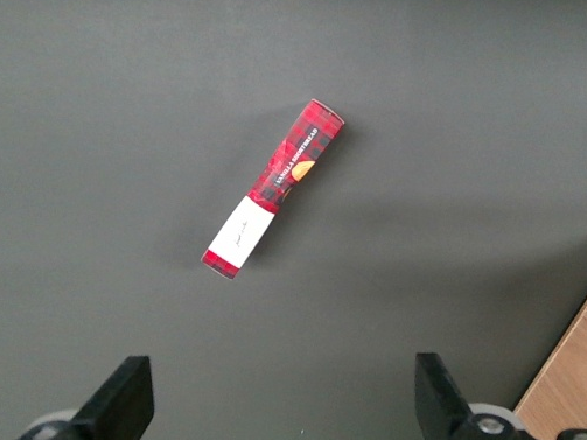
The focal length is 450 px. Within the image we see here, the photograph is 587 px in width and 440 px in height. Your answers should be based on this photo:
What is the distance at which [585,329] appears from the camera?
0.564 metres

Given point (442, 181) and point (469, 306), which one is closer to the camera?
point (442, 181)

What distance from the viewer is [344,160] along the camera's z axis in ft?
1.808

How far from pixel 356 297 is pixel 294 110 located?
25.3 cm

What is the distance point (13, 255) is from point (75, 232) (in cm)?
8.7

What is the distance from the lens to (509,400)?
63.8cm

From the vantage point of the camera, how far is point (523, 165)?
54.6 cm

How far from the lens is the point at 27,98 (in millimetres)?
545

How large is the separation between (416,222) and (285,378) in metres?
0.280

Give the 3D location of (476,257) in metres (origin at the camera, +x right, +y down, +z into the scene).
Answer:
(0.239, 0.049, 0.578)

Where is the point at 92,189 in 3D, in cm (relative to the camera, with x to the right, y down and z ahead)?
(-24.8, -3.8, 57.0)

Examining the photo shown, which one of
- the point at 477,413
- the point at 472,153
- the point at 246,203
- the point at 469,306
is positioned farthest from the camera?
the point at 469,306

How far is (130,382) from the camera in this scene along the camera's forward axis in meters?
0.126

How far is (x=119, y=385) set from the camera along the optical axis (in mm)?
122

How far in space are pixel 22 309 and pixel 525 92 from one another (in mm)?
695

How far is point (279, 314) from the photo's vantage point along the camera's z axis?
1.982 feet

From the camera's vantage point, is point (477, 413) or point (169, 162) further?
point (169, 162)

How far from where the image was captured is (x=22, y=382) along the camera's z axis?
0.642 m

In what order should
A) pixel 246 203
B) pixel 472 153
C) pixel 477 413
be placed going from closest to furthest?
pixel 477 413 → pixel 246 203 → pixel 472 153

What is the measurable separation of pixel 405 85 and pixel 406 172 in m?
0.103

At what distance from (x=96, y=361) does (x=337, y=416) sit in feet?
1.131

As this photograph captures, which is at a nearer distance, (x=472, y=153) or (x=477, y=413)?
(x=477, y=413)

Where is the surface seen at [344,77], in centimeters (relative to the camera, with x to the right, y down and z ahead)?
(6.0, -16.7, 52.5)
